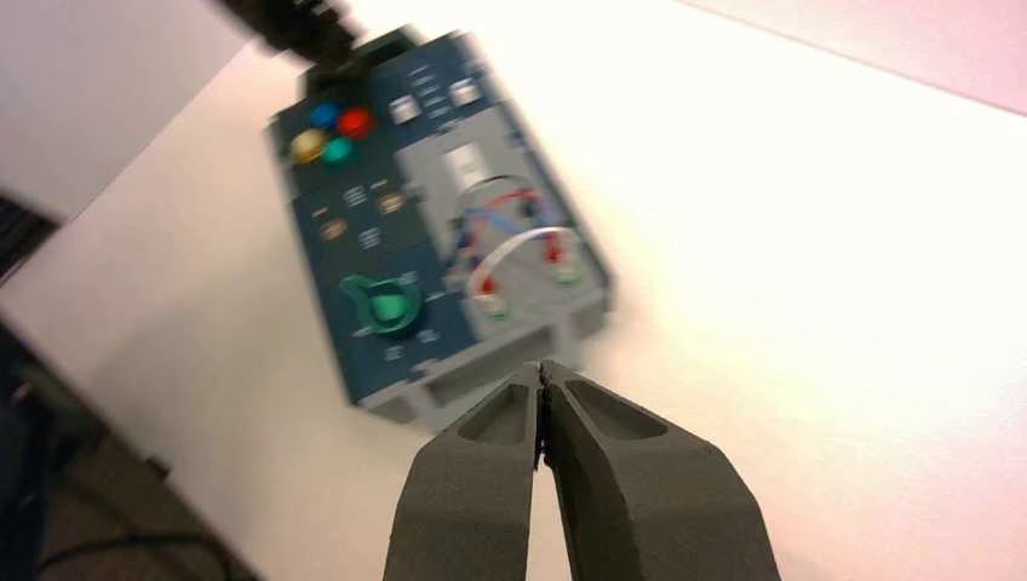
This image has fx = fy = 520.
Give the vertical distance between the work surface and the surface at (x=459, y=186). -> roughly 85 mm
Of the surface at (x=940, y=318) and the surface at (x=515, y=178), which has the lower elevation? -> the surface at (x=940, y=318)
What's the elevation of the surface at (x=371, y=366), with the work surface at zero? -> roughly 86 mm
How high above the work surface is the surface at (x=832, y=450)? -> roughly 0 mm
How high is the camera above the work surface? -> roughly 445 mm
